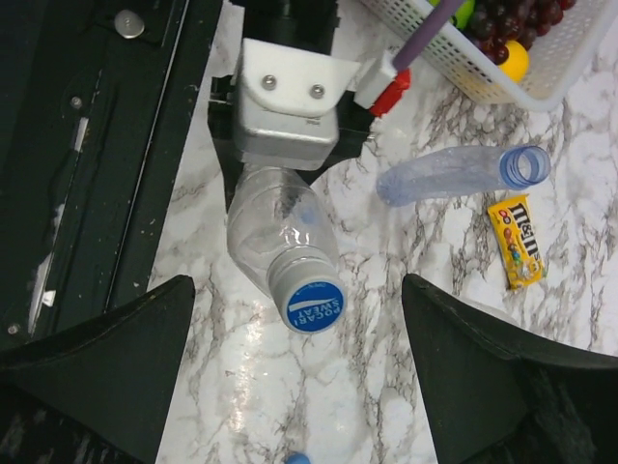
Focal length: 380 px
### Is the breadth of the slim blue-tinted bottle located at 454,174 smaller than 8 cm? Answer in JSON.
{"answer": true}

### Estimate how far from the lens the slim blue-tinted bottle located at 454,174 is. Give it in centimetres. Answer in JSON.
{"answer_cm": 34.4}

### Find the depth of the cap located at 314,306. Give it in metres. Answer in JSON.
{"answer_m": 0.156}

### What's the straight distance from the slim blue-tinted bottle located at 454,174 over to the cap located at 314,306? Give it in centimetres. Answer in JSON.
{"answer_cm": 24.3}

